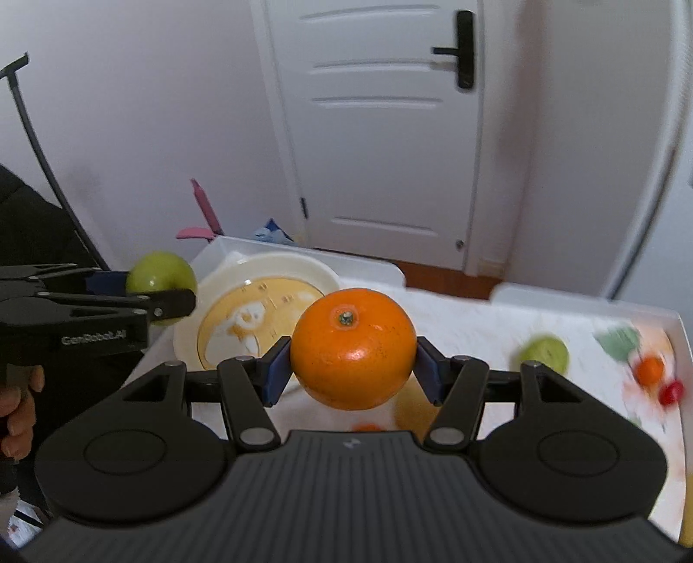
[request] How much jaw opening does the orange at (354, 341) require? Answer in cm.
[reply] 5.0 cm
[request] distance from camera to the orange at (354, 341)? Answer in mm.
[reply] 115 mm
